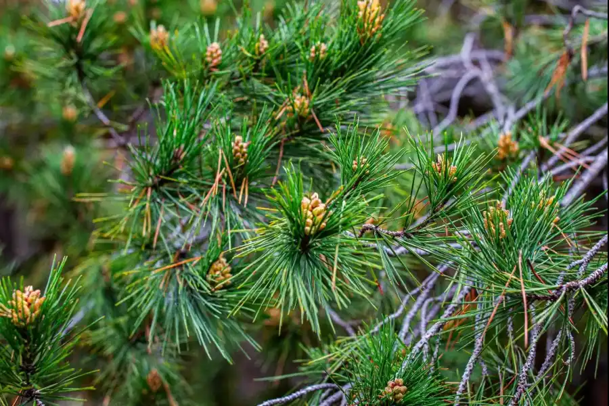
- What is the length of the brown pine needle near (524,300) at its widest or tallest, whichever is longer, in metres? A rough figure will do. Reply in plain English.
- From one end to the other, the brown pine needle near (524,300) is roughly 0.08 m.
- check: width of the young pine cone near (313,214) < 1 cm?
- nope
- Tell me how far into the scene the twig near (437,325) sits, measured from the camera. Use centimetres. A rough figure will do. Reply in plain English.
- Looking through the camera, the twig near (437,325) is about 65 cm away.
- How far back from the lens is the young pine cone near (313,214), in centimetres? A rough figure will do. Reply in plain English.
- The young pine cone near (313,214) sits 57 cm from the camera.
